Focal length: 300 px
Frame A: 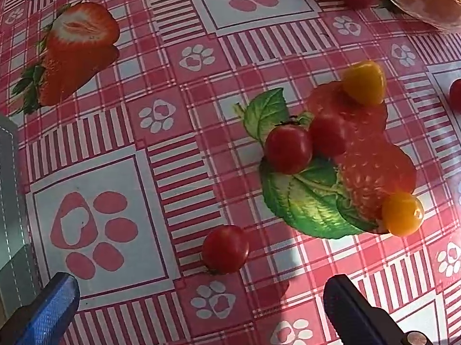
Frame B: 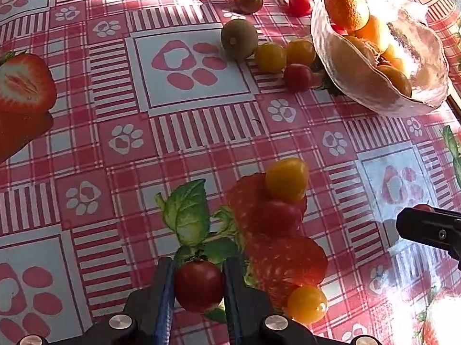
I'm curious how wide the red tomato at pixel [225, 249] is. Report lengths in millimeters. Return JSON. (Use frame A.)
{"answer_mm": 20}
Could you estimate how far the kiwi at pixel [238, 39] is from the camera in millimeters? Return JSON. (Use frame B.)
{"answer_mm": 171}
